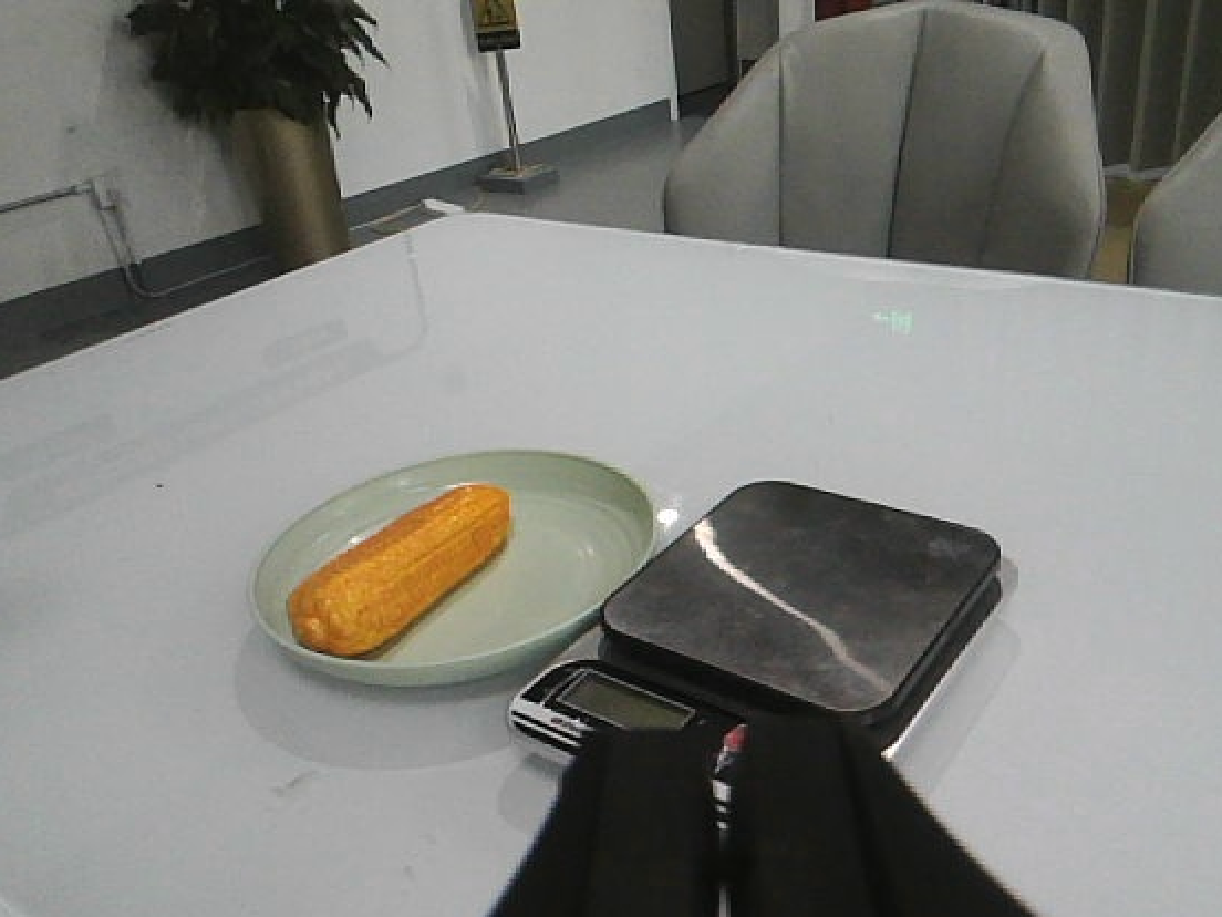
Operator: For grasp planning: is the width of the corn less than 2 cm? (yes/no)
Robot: No
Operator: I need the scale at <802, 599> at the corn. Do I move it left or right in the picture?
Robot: Left
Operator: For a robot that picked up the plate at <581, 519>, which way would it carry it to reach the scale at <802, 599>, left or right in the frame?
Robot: Right
